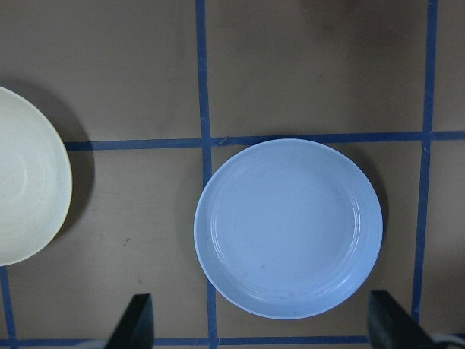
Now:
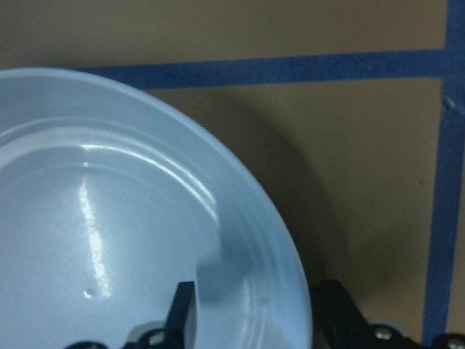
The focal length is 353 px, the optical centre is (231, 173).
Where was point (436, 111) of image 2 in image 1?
[419, 152]
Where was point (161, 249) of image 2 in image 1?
[317, 205]
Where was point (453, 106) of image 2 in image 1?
[425, 150]
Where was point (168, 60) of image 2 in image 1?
[324, 133]
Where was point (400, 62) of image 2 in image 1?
[407, 135]
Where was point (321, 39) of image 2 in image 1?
[380, 127]
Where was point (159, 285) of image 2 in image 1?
[315, 220]
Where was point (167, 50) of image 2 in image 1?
[324, 129]
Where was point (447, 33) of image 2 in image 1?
[422, 126]
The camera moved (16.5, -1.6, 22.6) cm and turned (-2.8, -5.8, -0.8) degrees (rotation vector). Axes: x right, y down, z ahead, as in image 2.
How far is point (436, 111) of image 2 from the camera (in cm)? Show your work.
Same point in image 1: (419, 152)
Lens distortion: small
Corrected for the turn = (419, 152) rotated by (2.8, 5.8, 0.8) degrees = (469, 136)
Parallax in x = 469 - 436 = 33 px
Pixels from centre = 469 - 231 = 238 px
Depth = (focal length × move right - pixels from centre × move ahead) / parallax = (353 × 16.5 - 238 × 22.6) / 33 = (5824.5 - 5378.8) / 33 = 445.7 / 33 = 13.5 cm
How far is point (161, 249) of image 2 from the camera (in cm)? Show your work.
Same point in image 1: (317, 205)
Lens distortion: small
Corrected for the turn = (317, 205) rotated by (2.8, 5.8, 0.8) degrees = (355, 190)
Parallax in x = 355 - 161 = 194 px
Pixels from centre = 355 - 231 = 124 px
Depth = (focal length × move right - pixels from centre × move ahead) / parallax = (353 × 16.5 - 124 × 22.6) / 194 = (5824.5 - 2802.4) / 194 = 3022.1 / 194 = 15.6 cm
